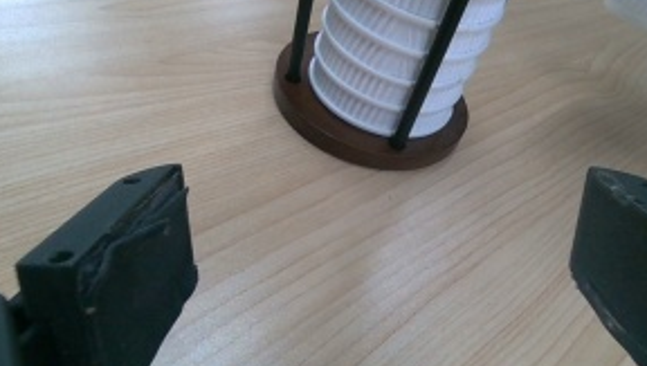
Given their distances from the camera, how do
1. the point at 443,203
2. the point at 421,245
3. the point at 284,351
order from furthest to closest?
1. the point at 443,203
2. the point at 421,245
3. the point at 284,351

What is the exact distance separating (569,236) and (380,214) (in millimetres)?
98

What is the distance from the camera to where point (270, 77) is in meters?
0.265

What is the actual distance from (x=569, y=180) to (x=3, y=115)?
0.904 feet

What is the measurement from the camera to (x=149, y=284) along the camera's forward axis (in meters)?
0.086

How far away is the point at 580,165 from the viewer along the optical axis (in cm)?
27.6

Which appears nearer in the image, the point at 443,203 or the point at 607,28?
the point at 443,203

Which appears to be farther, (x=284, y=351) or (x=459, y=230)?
(x=459, y=230)

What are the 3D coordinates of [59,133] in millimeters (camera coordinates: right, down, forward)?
(-108, -20, 206)

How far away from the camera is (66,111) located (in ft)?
0.706

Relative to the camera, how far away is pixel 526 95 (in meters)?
0.317

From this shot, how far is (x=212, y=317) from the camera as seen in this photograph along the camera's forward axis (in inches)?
6.50

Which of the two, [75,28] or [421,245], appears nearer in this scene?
[421,245]

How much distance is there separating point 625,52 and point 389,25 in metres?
0.317

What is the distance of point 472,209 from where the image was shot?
230mm

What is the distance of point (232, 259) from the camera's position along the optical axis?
7.18 inches

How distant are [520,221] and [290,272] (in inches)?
4.73

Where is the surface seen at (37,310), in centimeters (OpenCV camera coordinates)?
(-3.9, 1.8, 6.9)

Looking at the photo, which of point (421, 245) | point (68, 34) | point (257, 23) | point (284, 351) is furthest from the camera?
point (257, 23)

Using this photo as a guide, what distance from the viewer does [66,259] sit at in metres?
0.070

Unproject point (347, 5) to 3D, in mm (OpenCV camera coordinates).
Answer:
(10, -75, 208)

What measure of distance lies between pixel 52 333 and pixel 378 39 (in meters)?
0.168

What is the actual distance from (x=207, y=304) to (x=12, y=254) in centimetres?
6.6
